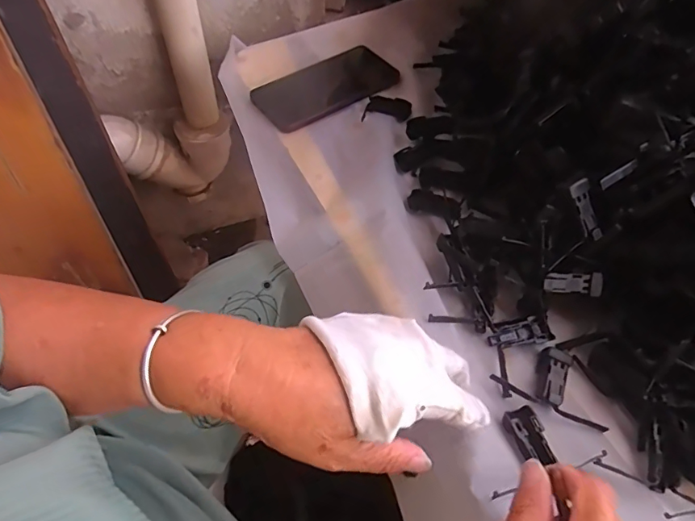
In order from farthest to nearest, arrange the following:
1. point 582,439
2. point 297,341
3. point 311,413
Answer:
point 582,439 → point 297,341 → point 311,413

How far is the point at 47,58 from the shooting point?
0.549 metres

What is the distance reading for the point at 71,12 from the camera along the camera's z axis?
1.869ft

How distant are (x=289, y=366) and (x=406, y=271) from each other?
16.2 centimetres

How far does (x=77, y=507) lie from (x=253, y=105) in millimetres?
428

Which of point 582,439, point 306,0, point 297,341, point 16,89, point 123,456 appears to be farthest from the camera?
point 306,0

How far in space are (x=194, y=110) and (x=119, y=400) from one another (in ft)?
1.719

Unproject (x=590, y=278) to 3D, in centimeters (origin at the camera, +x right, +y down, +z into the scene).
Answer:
(18.0, 1.3, 34.8)

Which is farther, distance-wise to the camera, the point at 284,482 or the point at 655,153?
the point at 284,482

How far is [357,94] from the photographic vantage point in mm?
531

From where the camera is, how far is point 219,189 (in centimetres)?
89.5

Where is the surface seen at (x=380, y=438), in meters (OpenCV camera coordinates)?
(0.016, 0.089, 0.234)

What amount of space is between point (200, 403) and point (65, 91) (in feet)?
1.671

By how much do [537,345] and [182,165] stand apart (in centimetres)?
59.2

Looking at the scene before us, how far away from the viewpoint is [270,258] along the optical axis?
451mm

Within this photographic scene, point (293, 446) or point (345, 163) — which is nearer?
point (293, 446)

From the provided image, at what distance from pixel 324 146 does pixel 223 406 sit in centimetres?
31.4

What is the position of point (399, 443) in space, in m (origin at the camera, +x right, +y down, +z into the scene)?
(0.030, 0.103, 0.265)

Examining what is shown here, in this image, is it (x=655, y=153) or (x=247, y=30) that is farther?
(x=247, y=30)

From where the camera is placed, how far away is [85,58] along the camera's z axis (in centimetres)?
61.4

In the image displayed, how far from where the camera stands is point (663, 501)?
305 millimetres

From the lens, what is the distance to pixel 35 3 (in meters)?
0.517

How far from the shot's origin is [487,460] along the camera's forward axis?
1.022 ft
